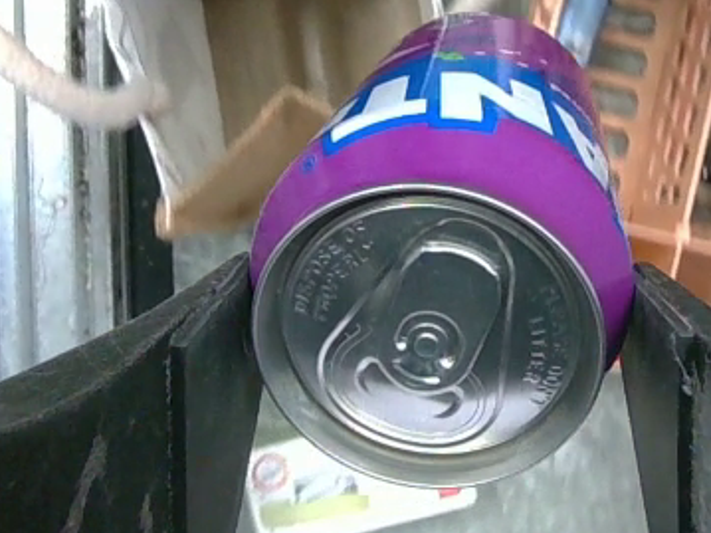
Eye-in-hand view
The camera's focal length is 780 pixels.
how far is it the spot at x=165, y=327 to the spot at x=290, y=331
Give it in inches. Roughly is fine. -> ~1 in
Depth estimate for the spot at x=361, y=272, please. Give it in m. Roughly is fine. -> ~0.12 m
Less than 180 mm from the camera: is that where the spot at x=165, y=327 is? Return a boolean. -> true
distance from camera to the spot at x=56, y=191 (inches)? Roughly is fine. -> ~17 in
